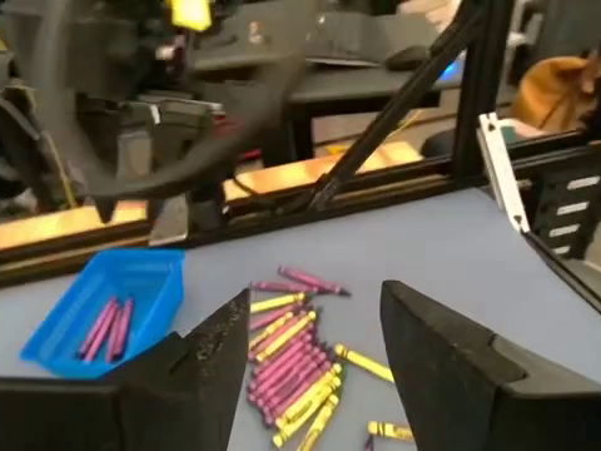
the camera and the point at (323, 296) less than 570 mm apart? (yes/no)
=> Yes
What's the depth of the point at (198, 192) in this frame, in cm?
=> Roughly 51.2 cm
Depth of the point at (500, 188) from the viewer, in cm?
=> Roughly 51.5 cm
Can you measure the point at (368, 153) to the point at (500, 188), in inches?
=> Roughly 6.5 in
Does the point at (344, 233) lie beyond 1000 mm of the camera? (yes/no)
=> No
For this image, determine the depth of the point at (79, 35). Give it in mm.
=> Roughly 169 mm
